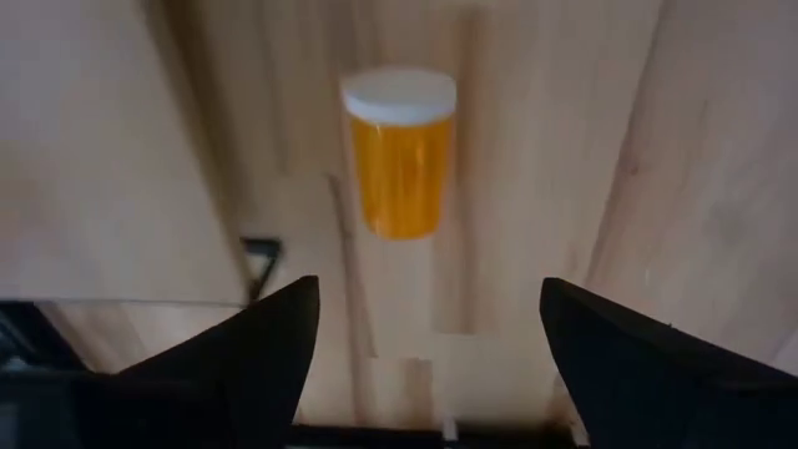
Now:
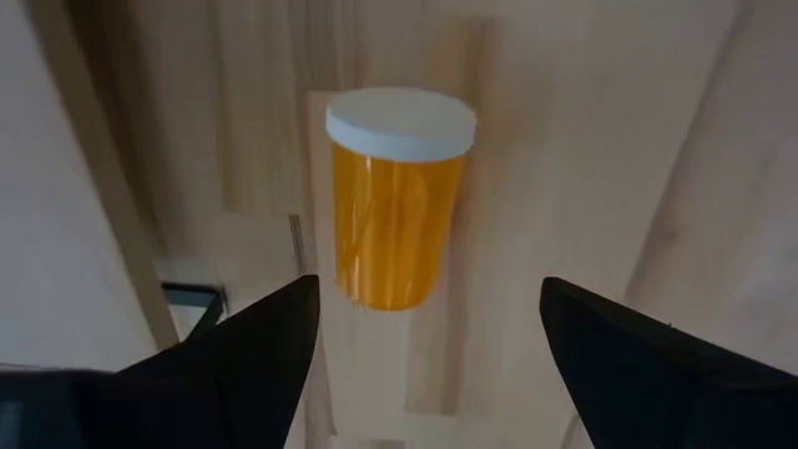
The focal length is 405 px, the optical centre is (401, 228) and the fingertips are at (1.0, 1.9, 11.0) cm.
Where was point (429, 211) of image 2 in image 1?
[428, 166]
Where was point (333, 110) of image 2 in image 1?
[348, 91]
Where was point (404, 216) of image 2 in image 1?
[409, 172]
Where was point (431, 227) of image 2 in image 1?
[431, 179]
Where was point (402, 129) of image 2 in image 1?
[400, 102]
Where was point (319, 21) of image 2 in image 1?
[344, 18]
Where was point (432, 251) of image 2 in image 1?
[434, 199]
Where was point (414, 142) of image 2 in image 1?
[411, 112]
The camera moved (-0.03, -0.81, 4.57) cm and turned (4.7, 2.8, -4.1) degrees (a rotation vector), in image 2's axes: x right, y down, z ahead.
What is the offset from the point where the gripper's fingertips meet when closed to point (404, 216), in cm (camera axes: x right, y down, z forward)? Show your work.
Match in image 1: (409, 172)
Lens distortion: small, but the shift is too small to rely on once the turn is undone
Estimated depth: about 11.7 cm
Right of the camera = (x - centre x) * depth / focal length = (404 - 401) * 11.7 / 405 = 0.1 cm
Down from the camera = (y - centre y) * depth / focal length = (216 - 228) * 11.7 / 405 = -0.3 cm
Offset = (right, down, depth) - fingertips = (0.1, -0.3, 11.7) - (1.0, 1.9, 11.0) = (-0.9, -2.2, 0.7) cm
Is that point where the fingertips would close? no
